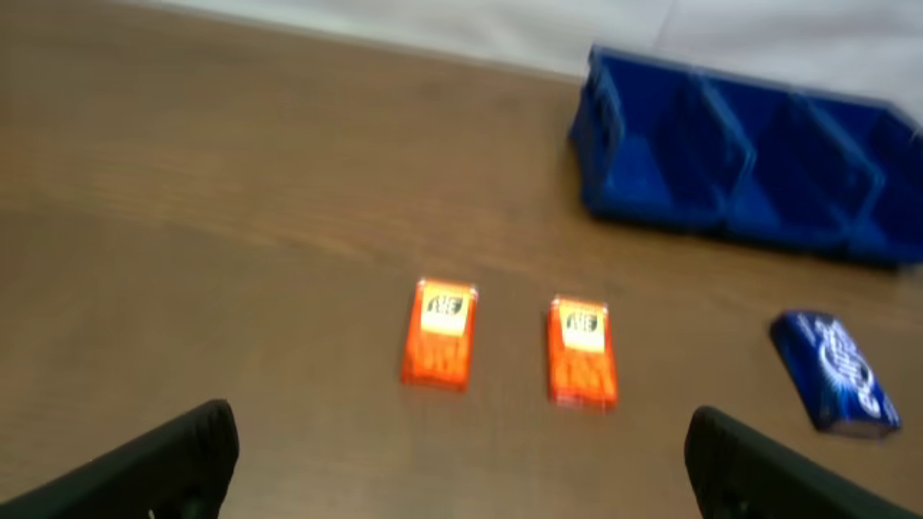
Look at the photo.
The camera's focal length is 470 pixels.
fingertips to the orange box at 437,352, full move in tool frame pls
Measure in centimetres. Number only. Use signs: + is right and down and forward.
-1.7, 9.0, 14.2
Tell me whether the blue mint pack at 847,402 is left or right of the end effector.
right
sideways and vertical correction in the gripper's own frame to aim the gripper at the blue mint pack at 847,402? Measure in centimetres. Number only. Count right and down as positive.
21.9, 11.8
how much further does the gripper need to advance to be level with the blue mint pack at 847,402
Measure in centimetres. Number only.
14.6
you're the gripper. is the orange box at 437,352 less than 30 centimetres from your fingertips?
yep
